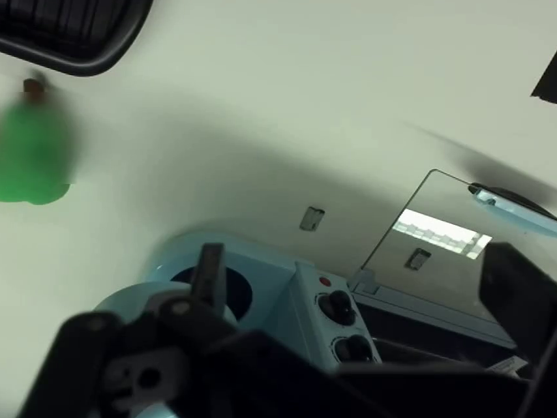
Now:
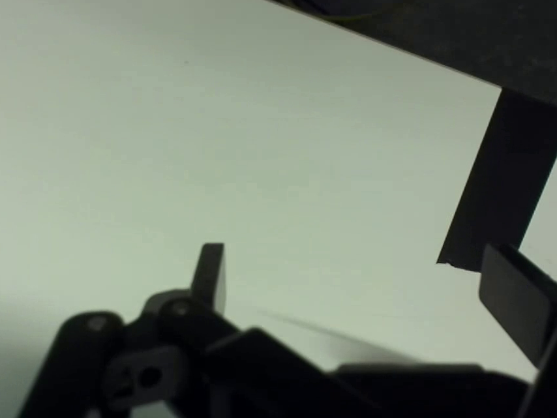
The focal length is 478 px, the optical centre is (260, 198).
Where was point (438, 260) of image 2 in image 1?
[532, 94]
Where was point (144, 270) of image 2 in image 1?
[338, 92]
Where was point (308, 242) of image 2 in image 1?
[450, 77]
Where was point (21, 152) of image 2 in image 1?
[273, 0]
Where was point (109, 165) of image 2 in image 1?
[330, 13]
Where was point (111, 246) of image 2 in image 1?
[320, 74]
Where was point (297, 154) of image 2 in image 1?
[457, 11]
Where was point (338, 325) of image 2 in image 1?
[456, 138]
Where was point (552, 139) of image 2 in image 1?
out of view
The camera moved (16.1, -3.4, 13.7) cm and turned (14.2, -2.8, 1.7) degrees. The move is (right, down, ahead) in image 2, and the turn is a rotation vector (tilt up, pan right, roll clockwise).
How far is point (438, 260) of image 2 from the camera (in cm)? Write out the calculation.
Same point in image 1: (532, 94)
Lens distortion: small
Without the rotation = (532, 94) rotated by (-14.2, 2.8, -1.7) degrees = (555, 204)
Shift in x = 555 - 438 = 117 px
Pixels from centre = 555 - 260 = 295 px
Depth = (focal length * move right - pixels from centre * move ahead) / shift = (478 * 16.1 - 295 * 13.7) / 117 = (7695.8 - 4041.5) / 117 = 3654.3 / 117 = 31.2 cm
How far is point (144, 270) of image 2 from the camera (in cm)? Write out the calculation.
Same point in image 1: (338, 92)
Lens distortion: small
Without the rotation = (338, 92) rotated by (-14.2, 2.8, -1.7) degrees = (359, 209)
Shift in x = 359 - 144 = 215 px
Pixels from centre = 359 - 260 = 99 px
Depth = (focal length * move right - pixels from centre * move ahead) / shift = (478 * 16.1 - 99 * 13.7) / 215 = (7695.8 - 1356.3) / 215 = 6339.5 / 215 = 29.5 cm
